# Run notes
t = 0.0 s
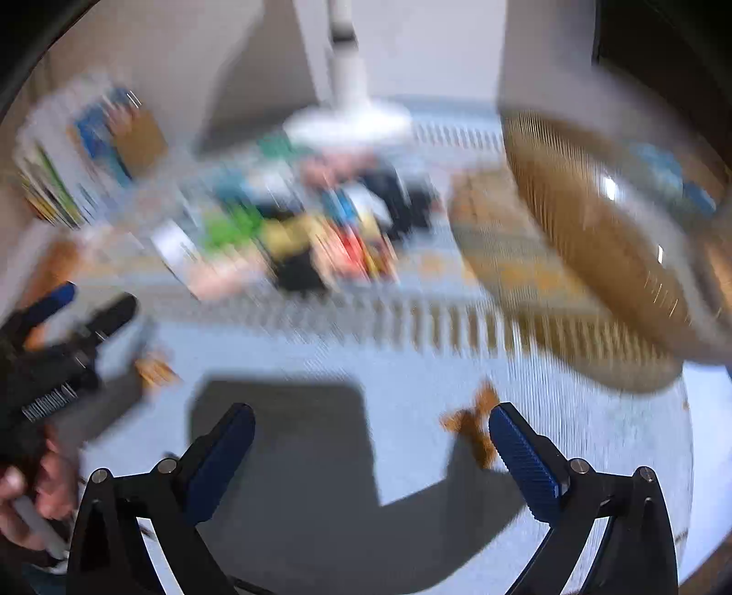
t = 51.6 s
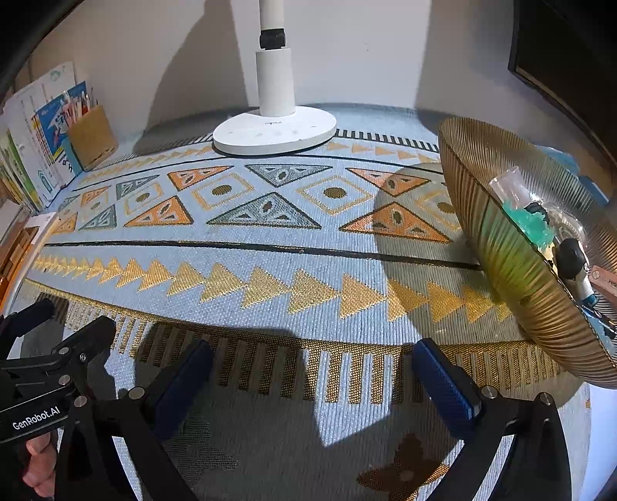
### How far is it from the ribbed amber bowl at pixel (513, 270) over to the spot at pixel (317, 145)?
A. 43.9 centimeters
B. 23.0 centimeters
B

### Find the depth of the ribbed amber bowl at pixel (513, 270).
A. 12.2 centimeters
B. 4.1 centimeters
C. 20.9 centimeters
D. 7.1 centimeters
D

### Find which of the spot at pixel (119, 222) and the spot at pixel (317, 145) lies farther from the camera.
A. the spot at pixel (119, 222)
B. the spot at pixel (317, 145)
B

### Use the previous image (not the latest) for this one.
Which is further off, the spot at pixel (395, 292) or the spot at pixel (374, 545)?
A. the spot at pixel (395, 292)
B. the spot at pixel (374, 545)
A

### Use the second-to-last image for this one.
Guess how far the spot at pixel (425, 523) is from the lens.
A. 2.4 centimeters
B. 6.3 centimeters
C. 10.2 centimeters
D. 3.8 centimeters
C

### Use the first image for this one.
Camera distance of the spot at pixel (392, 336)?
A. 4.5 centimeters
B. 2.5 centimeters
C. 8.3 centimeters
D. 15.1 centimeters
D

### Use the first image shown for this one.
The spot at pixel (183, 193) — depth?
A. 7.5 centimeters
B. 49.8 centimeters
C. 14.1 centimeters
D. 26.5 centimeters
D

